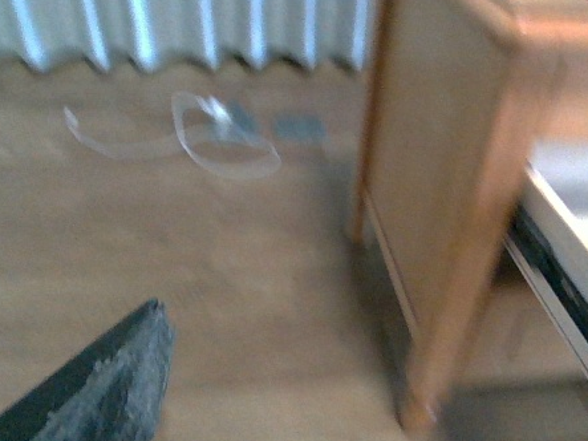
which is deeper the spot at pixel (461, 185) or the spot at pixel (177, 218) -> the spot at pixel (177, 218)
How far into the scene is the floor at (105, 259), counting from the camera? -> 89.2 cm
Depth order question: does the spot at pixel (43, 404) come after the spot at pixel (217, 427) going away from the camera? (Y/N) -> N
How far is the spot at pixel (478, 300) from me, looking through this camera? -> 48.0 cm
Which is closer to the camera if you compare the spot at pixel (65, 112) and the spot at pixel (275, 259)? -> the spot at pixel (275, 259)
